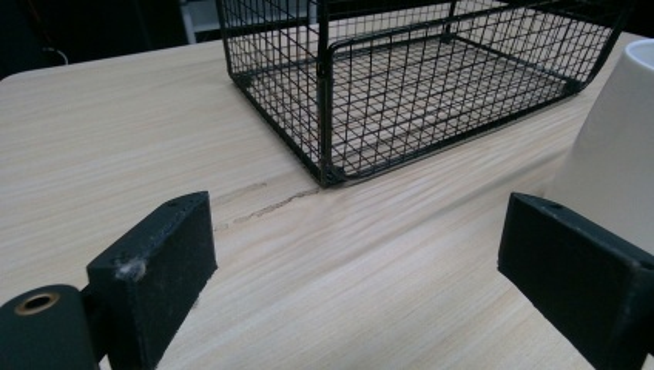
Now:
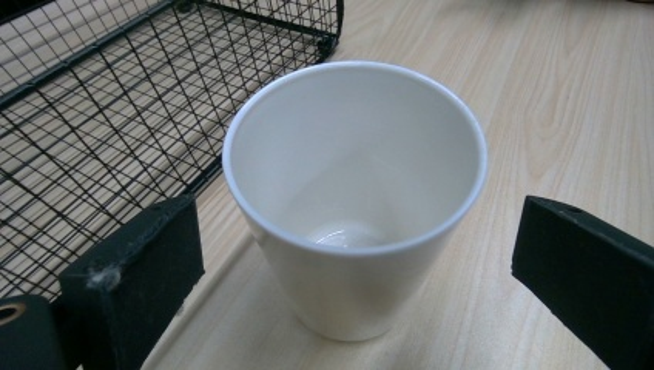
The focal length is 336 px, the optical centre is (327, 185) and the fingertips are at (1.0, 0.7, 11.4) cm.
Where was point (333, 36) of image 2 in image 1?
[580, 82]
